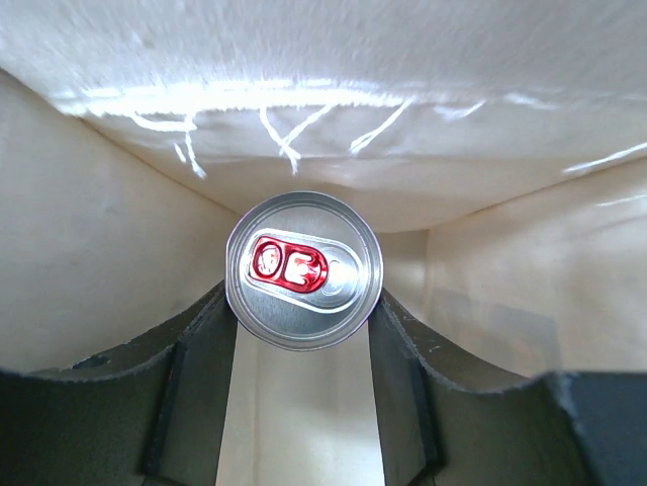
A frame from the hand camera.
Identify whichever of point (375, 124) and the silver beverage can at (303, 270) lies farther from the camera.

The silver beverage can at (303, 270).

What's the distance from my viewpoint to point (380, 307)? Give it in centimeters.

12.0cm.

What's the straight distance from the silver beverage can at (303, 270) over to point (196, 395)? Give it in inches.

1.9in.

